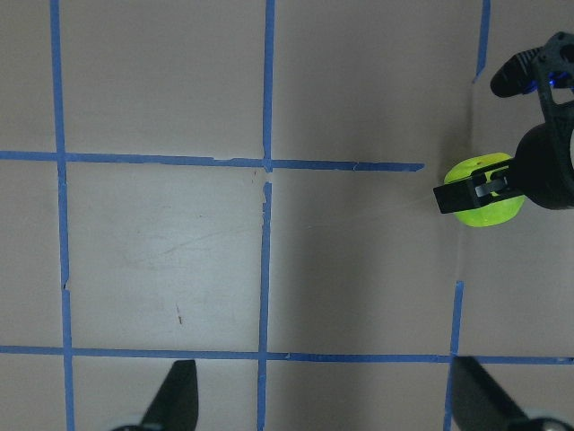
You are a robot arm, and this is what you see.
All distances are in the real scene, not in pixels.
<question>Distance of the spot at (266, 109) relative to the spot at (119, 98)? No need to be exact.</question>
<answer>17 cm</answer>
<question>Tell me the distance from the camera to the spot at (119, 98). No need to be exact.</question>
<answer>47 cm</answer>
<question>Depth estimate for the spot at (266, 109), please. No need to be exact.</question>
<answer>48 cm</answer>
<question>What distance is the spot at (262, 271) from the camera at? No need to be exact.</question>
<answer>50 cm</answer>
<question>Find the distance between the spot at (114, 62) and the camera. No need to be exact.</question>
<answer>47 cm</answer>
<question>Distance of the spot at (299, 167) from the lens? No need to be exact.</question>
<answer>49 cm</answer>
